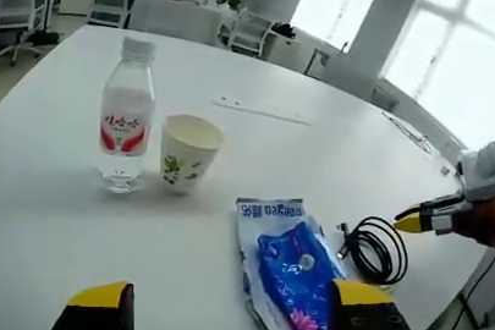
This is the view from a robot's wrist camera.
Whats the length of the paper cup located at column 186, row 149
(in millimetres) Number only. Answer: 94
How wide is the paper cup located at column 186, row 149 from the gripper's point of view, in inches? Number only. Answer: 2.5
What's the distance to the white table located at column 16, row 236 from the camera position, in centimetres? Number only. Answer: 18.7
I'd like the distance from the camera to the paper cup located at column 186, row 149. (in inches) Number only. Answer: 10.7
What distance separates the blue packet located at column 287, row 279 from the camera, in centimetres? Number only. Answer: 25.4
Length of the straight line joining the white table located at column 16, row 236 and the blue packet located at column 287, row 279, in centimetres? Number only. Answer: 28.9
